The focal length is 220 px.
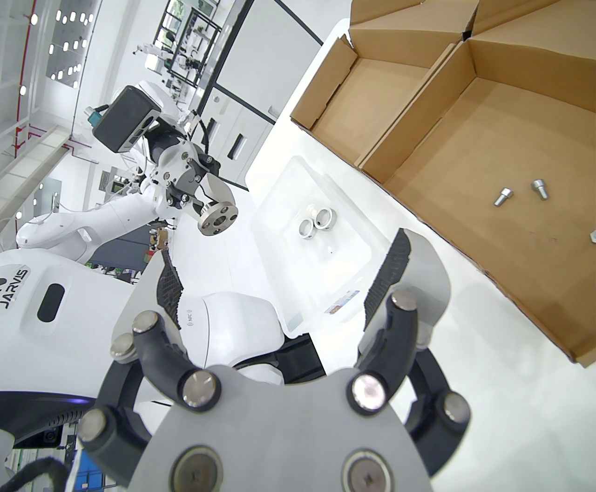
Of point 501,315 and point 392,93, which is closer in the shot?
point 501,315

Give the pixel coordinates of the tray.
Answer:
(299,321)

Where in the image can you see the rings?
(309, 224)

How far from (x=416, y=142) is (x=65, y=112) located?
795.9 centimetres

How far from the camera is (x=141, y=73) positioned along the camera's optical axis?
5.23 metres

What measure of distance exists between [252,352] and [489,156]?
20.83 inches

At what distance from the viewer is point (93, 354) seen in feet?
1.10

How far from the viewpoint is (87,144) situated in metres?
5.41

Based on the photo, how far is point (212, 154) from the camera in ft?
3.34

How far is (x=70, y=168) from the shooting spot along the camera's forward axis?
532.7 centimetres

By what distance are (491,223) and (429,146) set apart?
6.02 inches

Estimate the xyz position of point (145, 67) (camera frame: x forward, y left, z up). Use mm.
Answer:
(5189, 3317, 4101)

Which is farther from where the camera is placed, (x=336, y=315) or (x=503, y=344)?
(x=336, y=315)

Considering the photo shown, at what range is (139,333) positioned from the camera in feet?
0.24

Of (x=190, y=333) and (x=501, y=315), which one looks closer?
(x=501, y=315)

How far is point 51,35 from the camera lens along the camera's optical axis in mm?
4129

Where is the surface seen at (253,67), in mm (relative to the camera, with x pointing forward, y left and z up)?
(852, 117, 664)

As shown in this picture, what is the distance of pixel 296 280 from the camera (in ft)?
1.70

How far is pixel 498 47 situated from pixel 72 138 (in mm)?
7756
